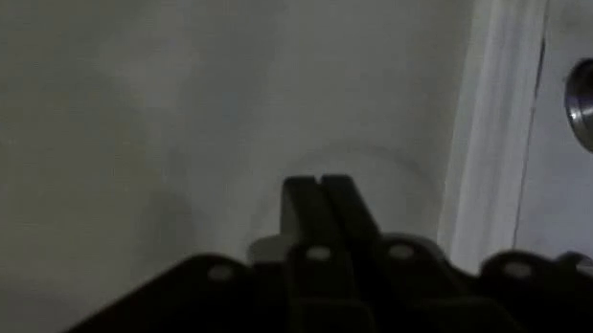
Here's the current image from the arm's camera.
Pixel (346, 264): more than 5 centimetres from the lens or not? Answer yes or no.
Yes.

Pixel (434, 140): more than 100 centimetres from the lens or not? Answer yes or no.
No.

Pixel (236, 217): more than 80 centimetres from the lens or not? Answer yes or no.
No.

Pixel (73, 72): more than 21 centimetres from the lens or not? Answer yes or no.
Yes.

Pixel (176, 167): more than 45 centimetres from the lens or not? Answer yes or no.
No.

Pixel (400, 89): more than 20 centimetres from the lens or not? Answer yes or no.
Yes.

